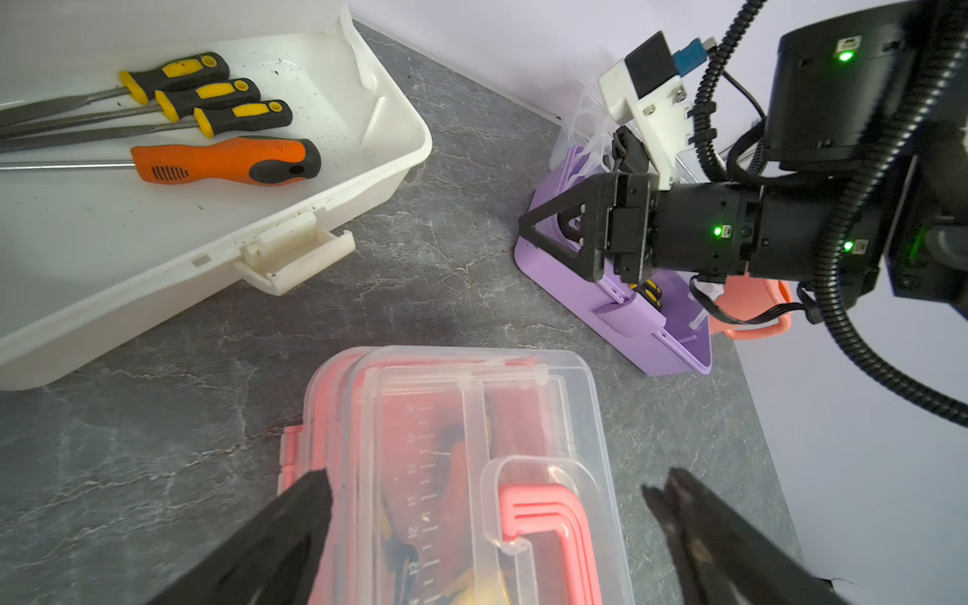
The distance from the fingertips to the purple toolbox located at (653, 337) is 13.0 in.
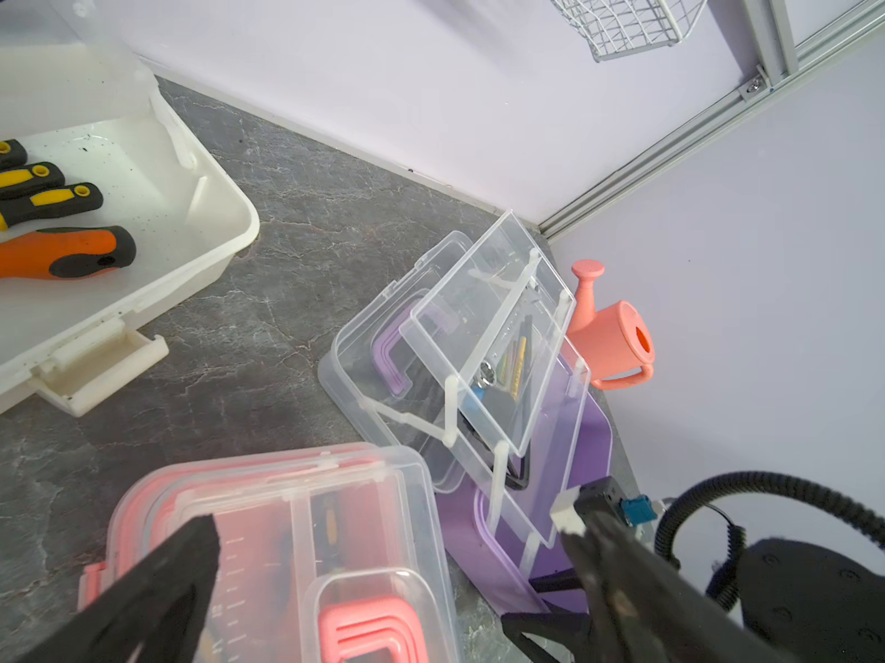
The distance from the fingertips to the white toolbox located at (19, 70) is 12.1 in.
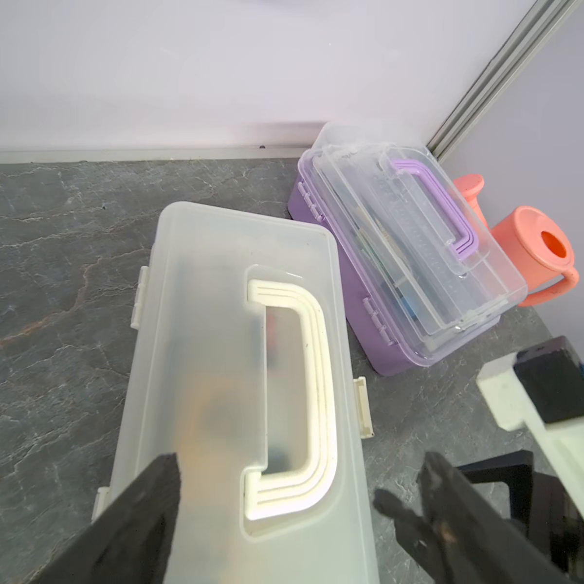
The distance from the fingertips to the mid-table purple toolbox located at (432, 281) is 10.6 in.
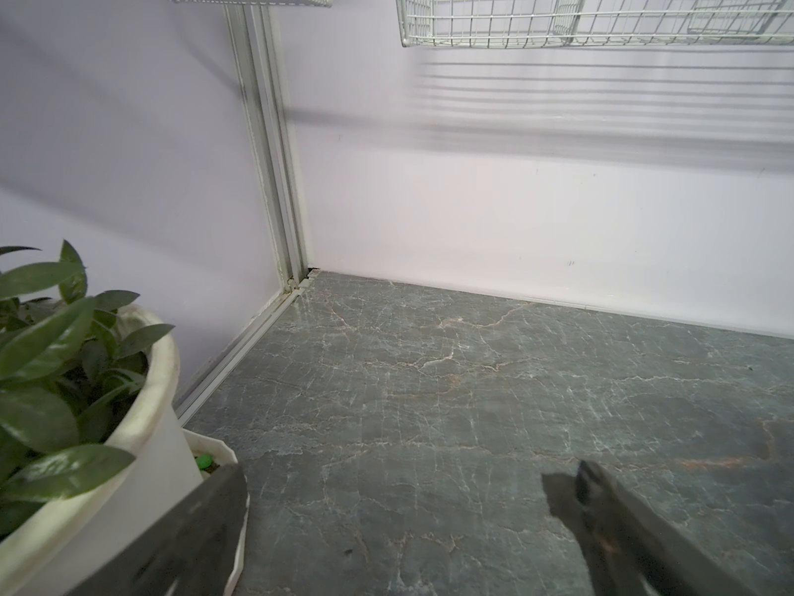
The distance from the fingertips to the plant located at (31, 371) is 4.3 in.
